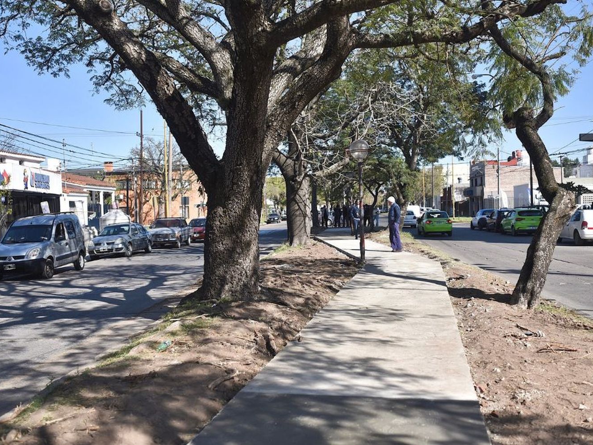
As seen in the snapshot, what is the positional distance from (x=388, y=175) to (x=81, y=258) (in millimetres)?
15058

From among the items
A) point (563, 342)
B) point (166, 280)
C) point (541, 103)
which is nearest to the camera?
point (563, 342)

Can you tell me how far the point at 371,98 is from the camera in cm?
1875

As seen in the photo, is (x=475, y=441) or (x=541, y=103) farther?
(x=541, y=103)

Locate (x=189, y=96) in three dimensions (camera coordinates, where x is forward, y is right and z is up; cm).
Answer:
(1761, -316, 371)

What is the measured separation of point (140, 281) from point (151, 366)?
34.2 ft

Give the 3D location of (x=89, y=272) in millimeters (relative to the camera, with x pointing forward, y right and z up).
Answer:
(18886, -6519, -1580)

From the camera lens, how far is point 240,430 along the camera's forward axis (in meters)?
4.20

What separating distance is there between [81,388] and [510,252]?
64.3 ft

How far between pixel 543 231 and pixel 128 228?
20390mm

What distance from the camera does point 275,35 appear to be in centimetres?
726

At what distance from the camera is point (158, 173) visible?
205 ft

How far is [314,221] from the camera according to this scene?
46605 mm

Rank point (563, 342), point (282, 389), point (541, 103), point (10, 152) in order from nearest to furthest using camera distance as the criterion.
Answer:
1. point (282, 389)
2. point (563, 342)
3. point (541, 103)
4. point (10, 152)

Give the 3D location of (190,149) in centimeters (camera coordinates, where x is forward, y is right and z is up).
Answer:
(908, -161, 111)

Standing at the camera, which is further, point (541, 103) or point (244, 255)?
point (541, 103)

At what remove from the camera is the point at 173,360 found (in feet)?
19.3

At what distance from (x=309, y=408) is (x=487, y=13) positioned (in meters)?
7.56

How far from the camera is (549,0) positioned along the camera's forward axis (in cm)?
922

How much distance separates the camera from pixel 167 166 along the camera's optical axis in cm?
5494

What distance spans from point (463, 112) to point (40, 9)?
10268 millimetres

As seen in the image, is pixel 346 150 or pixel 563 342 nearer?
pixel 563 342

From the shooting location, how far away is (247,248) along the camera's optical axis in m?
8.93
